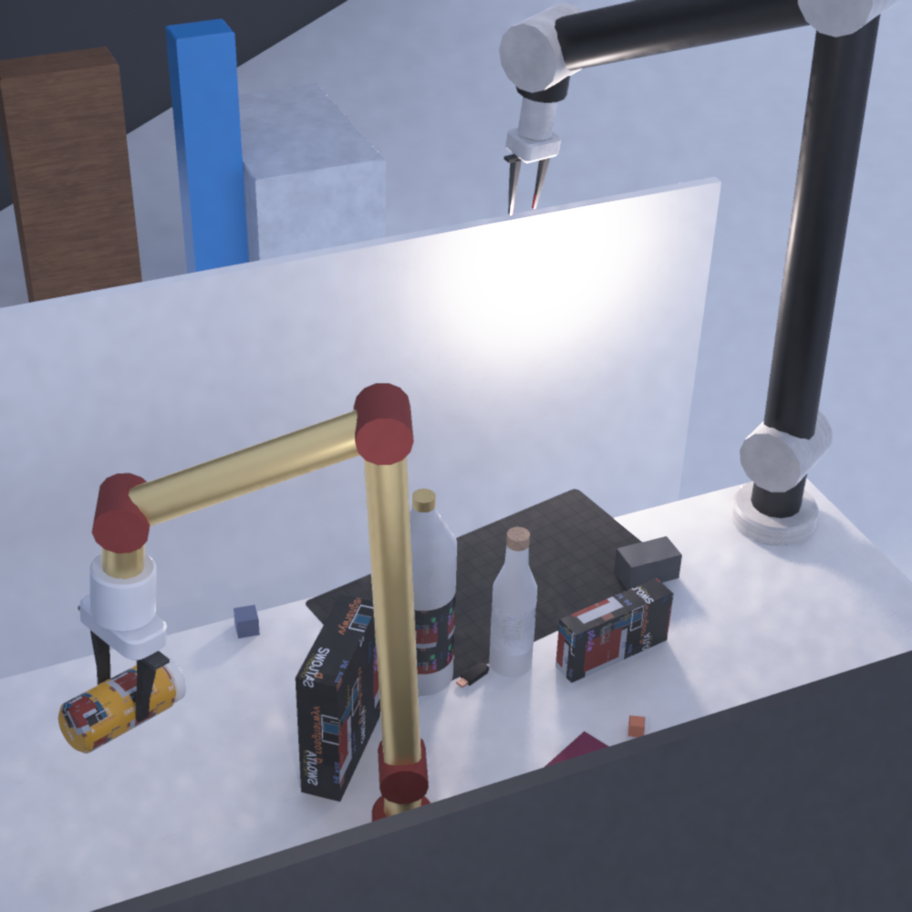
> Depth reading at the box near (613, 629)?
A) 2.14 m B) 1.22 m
A
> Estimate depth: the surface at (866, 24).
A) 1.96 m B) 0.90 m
A
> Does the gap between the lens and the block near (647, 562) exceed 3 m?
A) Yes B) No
B
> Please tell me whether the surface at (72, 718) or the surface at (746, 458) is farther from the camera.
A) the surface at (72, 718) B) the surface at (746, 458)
B
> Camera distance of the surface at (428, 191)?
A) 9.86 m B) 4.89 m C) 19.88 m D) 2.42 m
B
